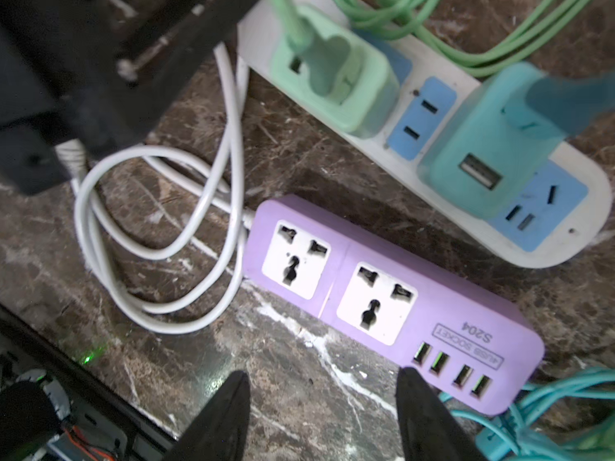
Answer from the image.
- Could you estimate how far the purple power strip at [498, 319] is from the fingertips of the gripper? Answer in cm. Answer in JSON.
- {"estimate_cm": 9}
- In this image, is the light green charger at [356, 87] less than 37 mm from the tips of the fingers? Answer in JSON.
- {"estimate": false}
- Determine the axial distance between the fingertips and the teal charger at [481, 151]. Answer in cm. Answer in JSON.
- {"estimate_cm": 2}
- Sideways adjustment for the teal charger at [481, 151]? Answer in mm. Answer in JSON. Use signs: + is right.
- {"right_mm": 49}
